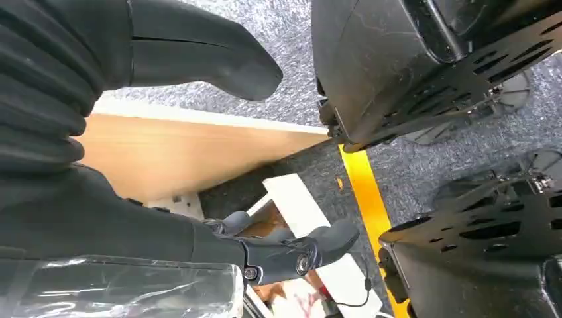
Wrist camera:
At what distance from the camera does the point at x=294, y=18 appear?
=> From the lens, the point at x=294, y=18 is about 636mm away.
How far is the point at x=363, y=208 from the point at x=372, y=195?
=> Going straight from the point at x=363, y=208 to the point at x=372, y=195 covers 31mm.
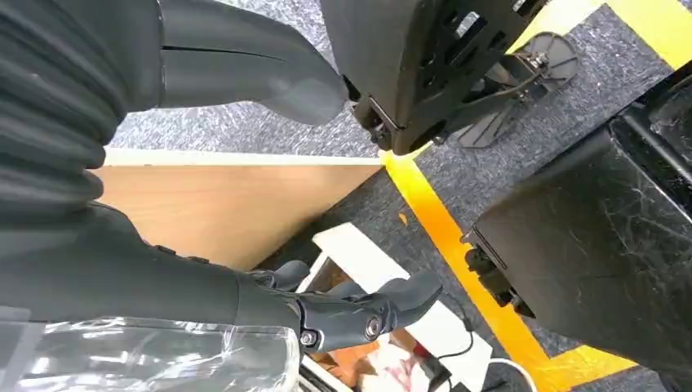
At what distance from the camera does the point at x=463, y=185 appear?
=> From the lens, the point at x=463, y=185 is about 555mm away.
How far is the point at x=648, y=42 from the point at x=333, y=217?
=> Going straight from the point at x=648, y=42 to the point at x=333, y=217 covers 518mm.
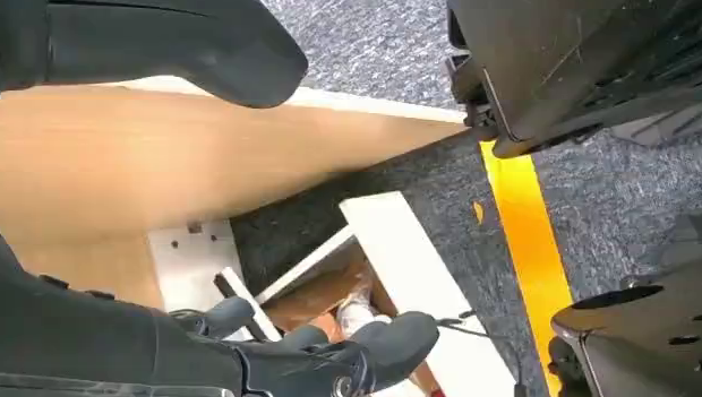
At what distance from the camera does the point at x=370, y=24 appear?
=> From the lens, the point at x=370, y=24 is about 628mm away.
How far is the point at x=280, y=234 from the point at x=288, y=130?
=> Going straight from the point at x=280, y=234 to the point at x=288, y=130 covers 384mm.
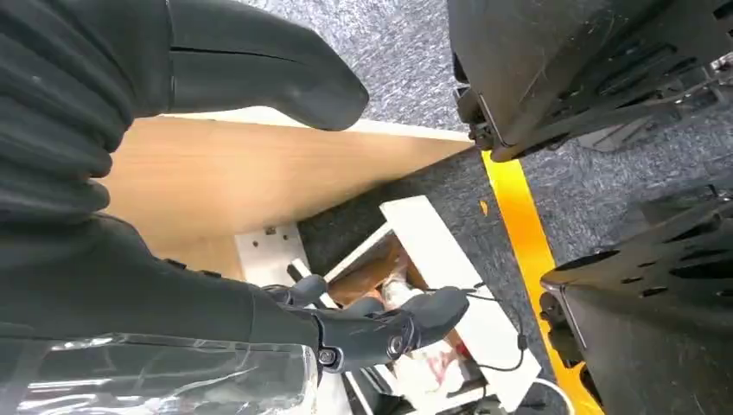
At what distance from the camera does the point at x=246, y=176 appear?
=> From the lens, the point at x=246, y=176 is about 357mm away.
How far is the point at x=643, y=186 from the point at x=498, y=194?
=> Going straight from the point at x=643, y=186 to the point at x=498, y=194 covers 174mm.
